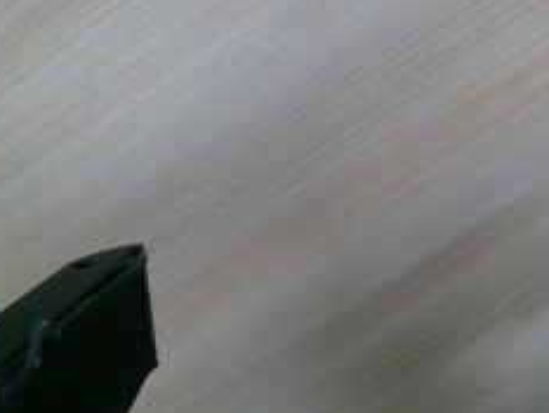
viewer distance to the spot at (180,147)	15 centimeters
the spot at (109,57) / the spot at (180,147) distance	3 centimeters
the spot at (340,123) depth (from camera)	14 centimeters
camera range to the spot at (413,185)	13 centimeters
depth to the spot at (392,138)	14 centimeters
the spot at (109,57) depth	15 centimeters
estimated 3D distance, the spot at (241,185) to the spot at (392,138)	4 centimeters
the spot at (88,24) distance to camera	15 centimeters
